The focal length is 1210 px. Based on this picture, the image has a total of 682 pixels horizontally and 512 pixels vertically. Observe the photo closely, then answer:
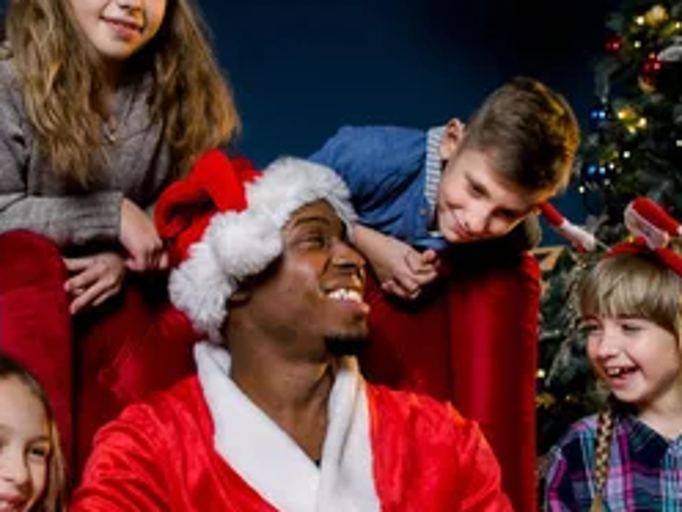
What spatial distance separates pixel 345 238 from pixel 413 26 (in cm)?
304

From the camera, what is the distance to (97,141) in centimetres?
266

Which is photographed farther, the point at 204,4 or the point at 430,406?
the point at 204,4

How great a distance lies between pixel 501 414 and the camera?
8.45ft

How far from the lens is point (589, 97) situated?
5228 millimetres

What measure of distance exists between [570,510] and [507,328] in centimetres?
48

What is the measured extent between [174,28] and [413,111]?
7.55 feet

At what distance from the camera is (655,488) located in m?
2.65

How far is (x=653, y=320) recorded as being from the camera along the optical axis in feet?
8.66

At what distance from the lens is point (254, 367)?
7.01 feet

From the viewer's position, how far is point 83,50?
2679 millimetres

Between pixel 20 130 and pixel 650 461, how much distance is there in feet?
5.07

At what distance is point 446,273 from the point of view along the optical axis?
2.61 m

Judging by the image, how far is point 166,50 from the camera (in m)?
2.84

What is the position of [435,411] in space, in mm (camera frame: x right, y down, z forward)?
(172, 283, 2196)

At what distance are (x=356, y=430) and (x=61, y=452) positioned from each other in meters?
0.54

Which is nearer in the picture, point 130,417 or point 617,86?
point 130,417

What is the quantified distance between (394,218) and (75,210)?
0.67 m

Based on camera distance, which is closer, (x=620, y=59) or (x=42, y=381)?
(x=42, y=381)

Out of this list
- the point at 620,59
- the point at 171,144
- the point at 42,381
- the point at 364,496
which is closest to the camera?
the point at 364,496

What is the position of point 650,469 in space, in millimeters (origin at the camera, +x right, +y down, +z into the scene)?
(685, 473, 2677)

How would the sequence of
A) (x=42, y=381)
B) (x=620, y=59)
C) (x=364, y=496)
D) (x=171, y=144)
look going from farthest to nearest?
(x=620, y=59) → (x=171, y=144) → (x=42, y=381) → (x=364, y=496)

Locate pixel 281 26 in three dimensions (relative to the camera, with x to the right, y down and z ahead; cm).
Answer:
(-24, -91, 496)
